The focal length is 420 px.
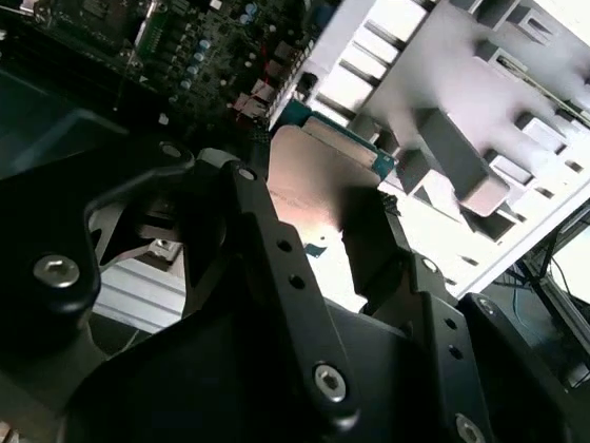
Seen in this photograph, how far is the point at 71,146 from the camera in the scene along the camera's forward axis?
343 millimetres

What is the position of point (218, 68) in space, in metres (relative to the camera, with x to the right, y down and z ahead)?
(-0.068, -0.138, 0.368)

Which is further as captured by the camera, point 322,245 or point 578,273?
point 578,273

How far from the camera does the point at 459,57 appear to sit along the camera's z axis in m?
0.383

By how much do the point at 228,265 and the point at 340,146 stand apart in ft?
0.219

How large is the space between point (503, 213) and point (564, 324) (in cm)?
93.6

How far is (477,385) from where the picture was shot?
81 mm

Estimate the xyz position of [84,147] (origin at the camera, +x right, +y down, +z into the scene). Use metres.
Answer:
(-0.181, -0.064, 0.352)

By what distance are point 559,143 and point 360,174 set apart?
380 mm

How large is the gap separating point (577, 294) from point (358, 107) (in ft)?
5.235

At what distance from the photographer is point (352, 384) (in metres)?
0.066

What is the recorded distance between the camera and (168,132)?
398 millimetres

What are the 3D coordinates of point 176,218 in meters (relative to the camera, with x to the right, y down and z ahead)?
(-0.030, -0.001, 0.106)

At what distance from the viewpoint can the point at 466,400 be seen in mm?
76

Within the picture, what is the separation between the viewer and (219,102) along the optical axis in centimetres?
38.7

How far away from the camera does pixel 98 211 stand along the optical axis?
0.080m

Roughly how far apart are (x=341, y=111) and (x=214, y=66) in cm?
13.2

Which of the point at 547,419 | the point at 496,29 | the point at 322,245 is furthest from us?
the point at 496,29

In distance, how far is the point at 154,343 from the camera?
65mm

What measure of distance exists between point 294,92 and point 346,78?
0.183 meters

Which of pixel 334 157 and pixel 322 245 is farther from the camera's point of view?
pixel 322 245

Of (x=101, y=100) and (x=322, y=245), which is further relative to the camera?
(x=101, y=100)

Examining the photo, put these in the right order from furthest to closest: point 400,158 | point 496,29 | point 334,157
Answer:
point 400,158, point 496,29, point 334,157
